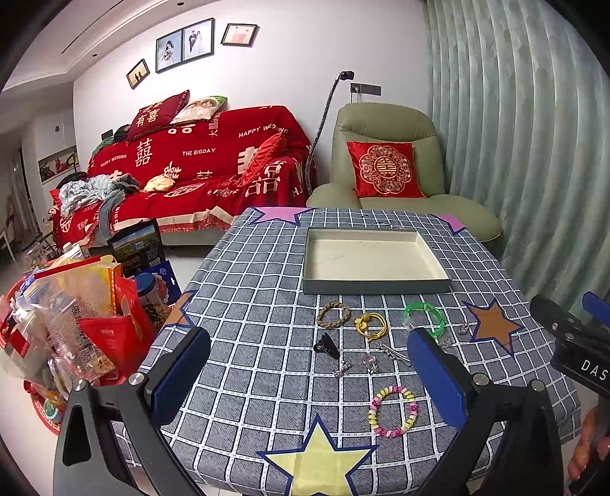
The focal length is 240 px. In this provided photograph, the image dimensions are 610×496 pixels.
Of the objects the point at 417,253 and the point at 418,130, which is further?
the point at 418,130

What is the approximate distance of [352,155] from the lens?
1.290 metres

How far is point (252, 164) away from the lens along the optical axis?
4.209ft

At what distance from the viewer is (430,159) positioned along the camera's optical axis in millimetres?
1299

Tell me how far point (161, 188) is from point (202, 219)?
658 mm

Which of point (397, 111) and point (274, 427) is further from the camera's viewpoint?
point (397, 111)

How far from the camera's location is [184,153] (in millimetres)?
1614

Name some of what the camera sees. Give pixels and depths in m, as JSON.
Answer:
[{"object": "bench", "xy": [244, 305], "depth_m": 0.404}]

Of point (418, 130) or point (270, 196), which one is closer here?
point (270, 196)

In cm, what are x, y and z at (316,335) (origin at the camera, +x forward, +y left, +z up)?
(34.8, -1.4, -11.5)

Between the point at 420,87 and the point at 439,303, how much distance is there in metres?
2.042

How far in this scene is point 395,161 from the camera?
121.6cm

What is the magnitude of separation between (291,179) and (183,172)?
44.20 inches

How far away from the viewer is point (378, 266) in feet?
1.616

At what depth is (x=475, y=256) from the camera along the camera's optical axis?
0.534 m

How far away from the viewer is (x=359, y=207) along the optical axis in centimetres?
106.9

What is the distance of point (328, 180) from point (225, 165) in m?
0.846

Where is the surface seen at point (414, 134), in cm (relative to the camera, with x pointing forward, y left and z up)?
(130.1, -71.9, 85.5)
